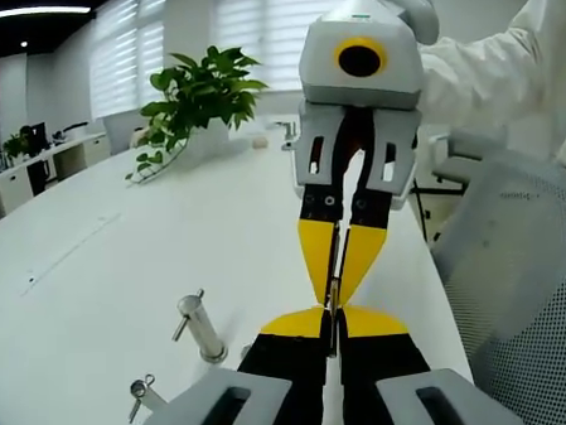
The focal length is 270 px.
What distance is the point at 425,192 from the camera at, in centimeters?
The camera is 221.0 centimeters from the point at 425,192.
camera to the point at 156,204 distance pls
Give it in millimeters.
Its depth is about 517 millimeters.
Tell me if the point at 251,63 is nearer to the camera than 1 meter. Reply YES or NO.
YES
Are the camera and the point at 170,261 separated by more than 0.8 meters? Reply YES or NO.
NO
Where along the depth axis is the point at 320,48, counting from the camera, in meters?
About 0.119 meters from the camera.
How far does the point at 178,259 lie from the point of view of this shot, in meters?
Looks like 0.344 meters.
